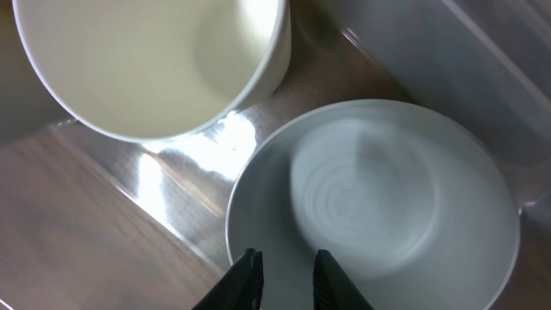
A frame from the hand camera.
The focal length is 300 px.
If we only count the gripper's forward direction, how far is the white bowl located at 372,184 from the fingertips? Roughly is fine.

75 mm

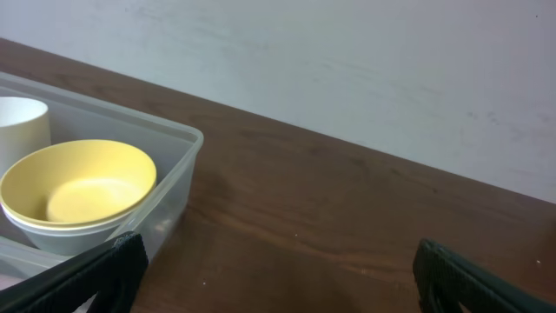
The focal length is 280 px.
If we only count the gripper's forward direction, how far is the yellow bowl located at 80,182 from the fingertips? Roughly is fine.

170 mm

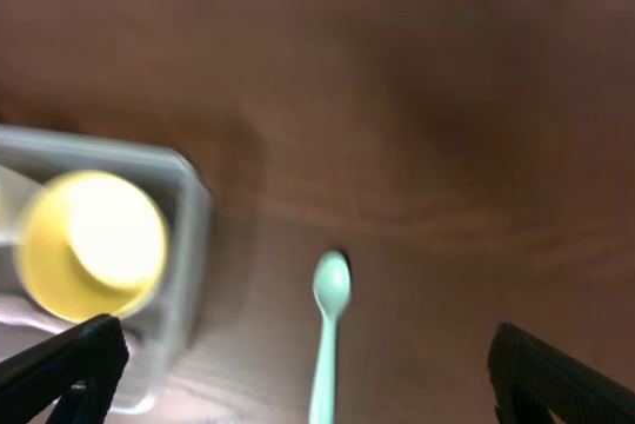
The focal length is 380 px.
If we only count the gripper's forward direction, how far is the yellow bowl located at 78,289 from the fingertips? Roughly is fine.

196 mm

